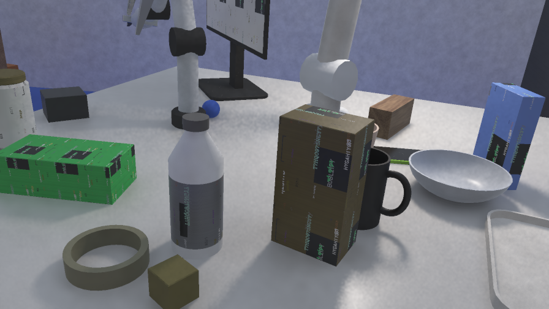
Relative to the camera, the box seen at column 67, row 168 sits at a depth of 61.0 cm.
From the camera's viewpoint, the farther of the bowl seen at column 459, row 175 and point column 442, row 226 is the bowl seen at column 459, row 175.
In this image, the depth of the ball seen at column 211, row 108 is roughly 99.0 cm.
Seen from the camera, point column 163, row 122 lies further off than point column 538, row 102 by about 27.7 cm.
The Euclidean distance from point column 399, row 129 to the box seen at column 67, row 168 measures 71.9 cm.
